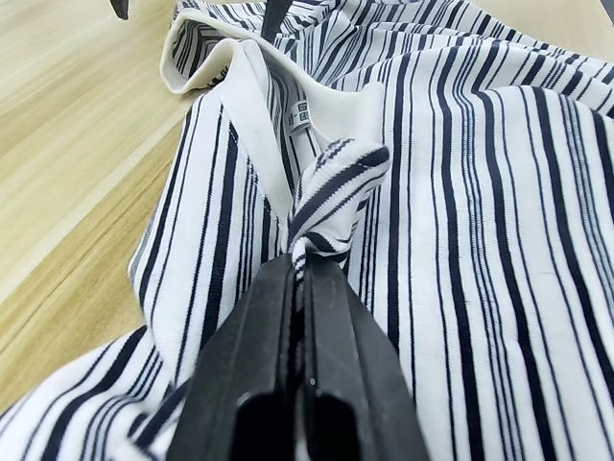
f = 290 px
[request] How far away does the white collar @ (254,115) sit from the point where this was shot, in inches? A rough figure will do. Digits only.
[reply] 5
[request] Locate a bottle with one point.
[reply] not in the image
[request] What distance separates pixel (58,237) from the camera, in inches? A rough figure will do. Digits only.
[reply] 5
